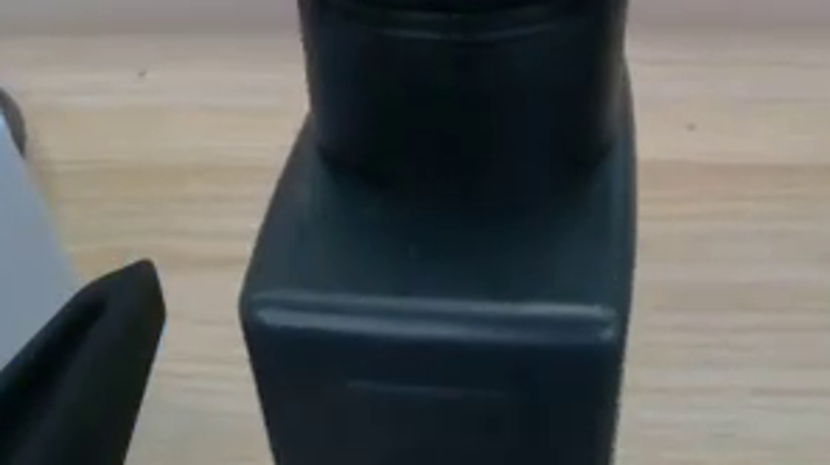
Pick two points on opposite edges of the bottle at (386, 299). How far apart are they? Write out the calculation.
Real span ≈ 3.2 cm
Edge pixels: (242, 297), (629, 305)
Span in the image = √((629 − 242)² + (305 − 297)²) = 387 px
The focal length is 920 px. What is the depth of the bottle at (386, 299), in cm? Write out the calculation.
Distance from the camera = focal length × real span ÷ span in the image = 920 × 3.2 ÷ 387 = 7.6 cm
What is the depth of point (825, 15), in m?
0.358
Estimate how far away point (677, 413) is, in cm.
21.1
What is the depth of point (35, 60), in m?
0.352
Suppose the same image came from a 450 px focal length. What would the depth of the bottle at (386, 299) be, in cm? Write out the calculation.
Distance from the camera = focal length × real span ÷ span in the image = 450 × 3.2 ÷ 387 = 3.7 cm
